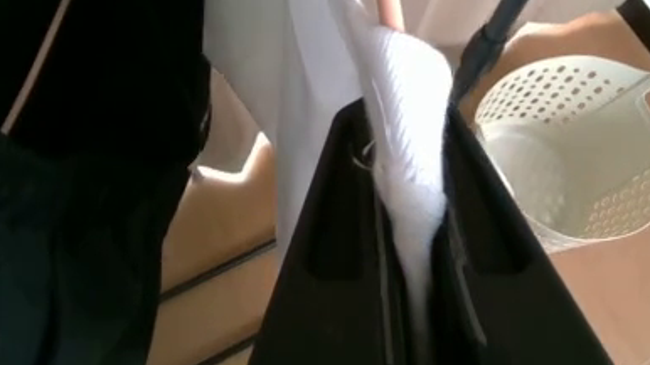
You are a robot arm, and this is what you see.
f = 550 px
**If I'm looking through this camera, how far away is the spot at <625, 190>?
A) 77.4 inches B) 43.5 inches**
B

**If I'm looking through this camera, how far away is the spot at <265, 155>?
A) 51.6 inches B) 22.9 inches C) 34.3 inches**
A

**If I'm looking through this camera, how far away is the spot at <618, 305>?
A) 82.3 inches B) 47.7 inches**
B

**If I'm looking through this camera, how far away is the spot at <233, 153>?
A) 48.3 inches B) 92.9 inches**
A

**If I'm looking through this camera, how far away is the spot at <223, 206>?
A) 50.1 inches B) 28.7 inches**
A

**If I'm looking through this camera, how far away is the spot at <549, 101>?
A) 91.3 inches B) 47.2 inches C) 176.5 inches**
B

